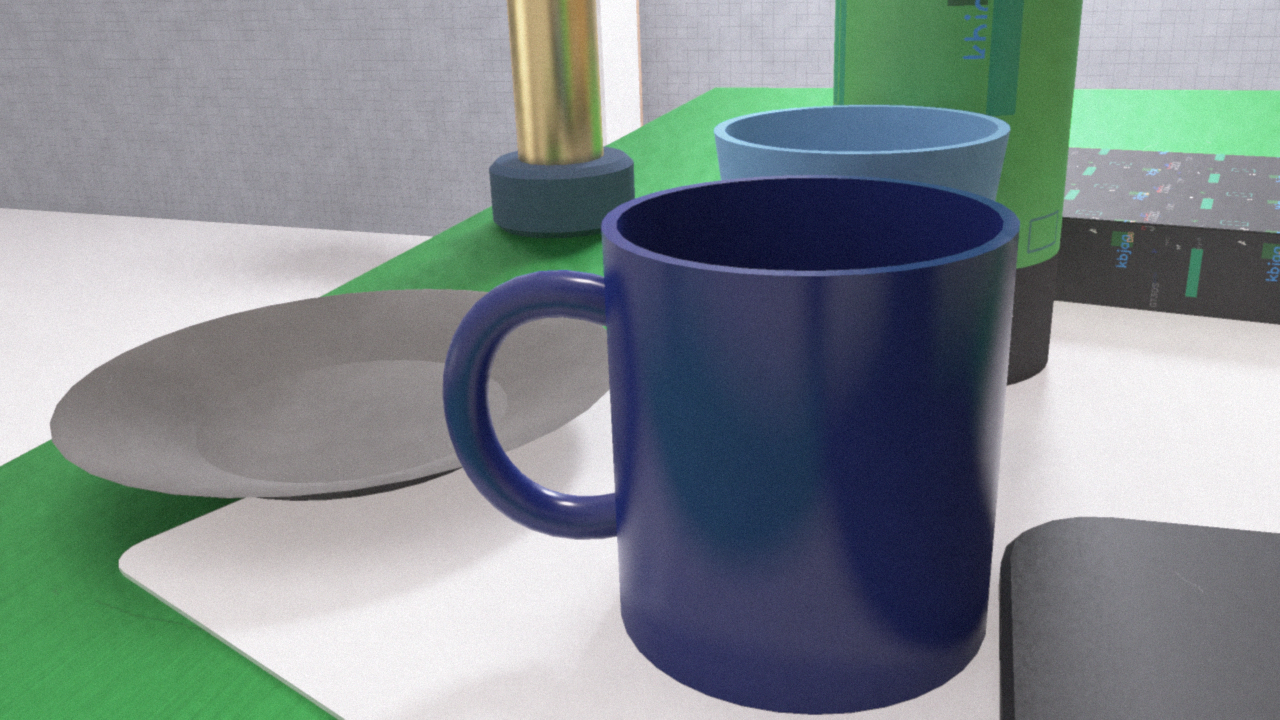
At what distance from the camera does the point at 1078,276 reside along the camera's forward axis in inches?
17.57

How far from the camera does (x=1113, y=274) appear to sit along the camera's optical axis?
1.443 ft

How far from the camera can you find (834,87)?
14.74 inches

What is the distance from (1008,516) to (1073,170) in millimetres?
280

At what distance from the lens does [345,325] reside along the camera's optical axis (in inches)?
16.49

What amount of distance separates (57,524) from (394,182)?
3.268 m

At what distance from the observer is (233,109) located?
3594 mm

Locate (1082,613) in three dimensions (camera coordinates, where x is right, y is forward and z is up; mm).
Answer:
(91, 234, -52)

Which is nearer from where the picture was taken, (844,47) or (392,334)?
(844,47)

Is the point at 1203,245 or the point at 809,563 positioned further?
the point at 1203,245

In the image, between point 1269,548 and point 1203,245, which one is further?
point 1203,245

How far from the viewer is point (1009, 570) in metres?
0.251

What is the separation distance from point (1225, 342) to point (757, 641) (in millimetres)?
268

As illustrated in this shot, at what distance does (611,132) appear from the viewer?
2612mm

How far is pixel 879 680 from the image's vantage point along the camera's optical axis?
221mm

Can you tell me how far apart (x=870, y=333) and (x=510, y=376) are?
8.06 inches

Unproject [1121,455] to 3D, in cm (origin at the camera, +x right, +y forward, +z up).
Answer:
(13.7, 32.3, -2.7)
